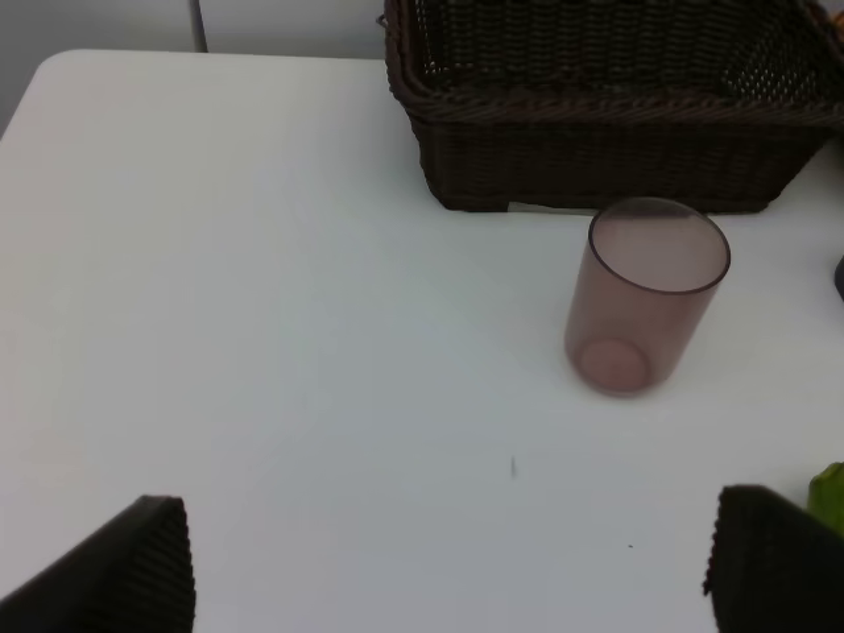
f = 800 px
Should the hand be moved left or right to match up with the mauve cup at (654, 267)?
Right
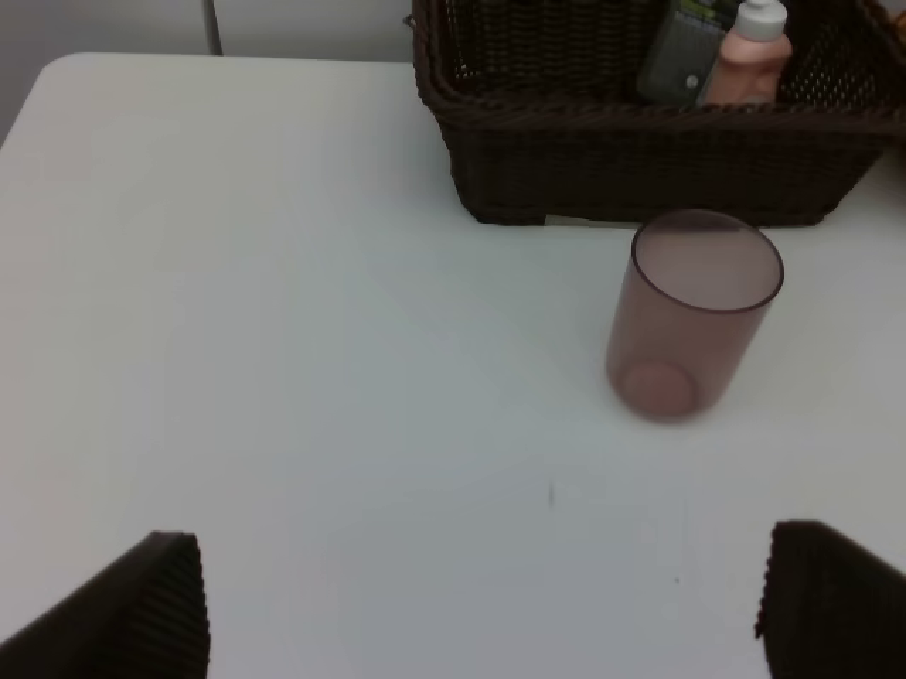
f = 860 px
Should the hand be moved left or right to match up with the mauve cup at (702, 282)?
Right
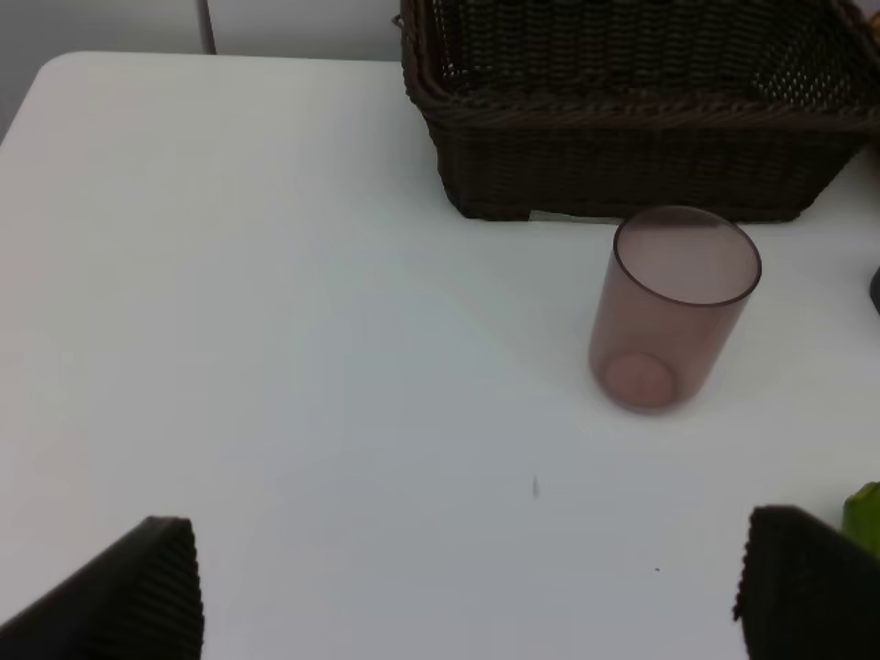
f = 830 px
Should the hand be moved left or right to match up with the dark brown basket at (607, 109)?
Right
